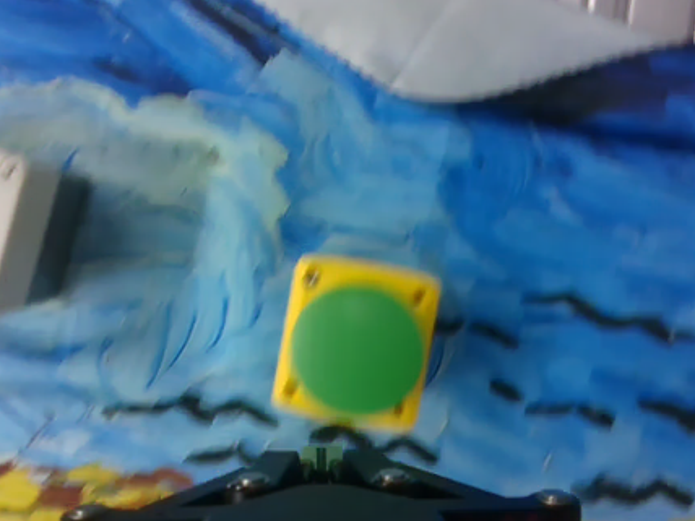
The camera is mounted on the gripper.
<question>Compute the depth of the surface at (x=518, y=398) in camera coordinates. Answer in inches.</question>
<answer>About 16.2 inches.</answer>
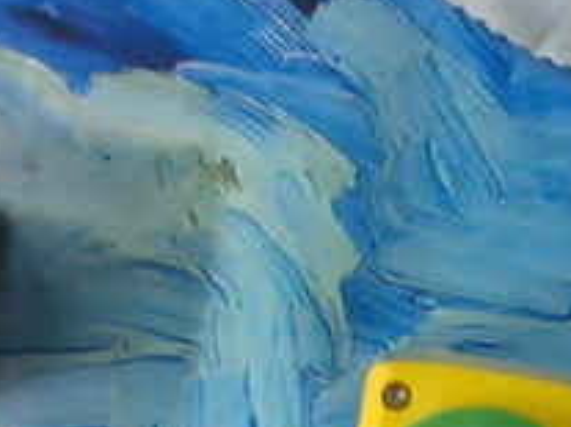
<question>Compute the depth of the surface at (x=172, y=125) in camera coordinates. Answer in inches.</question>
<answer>About 15.8 inches.</answer>
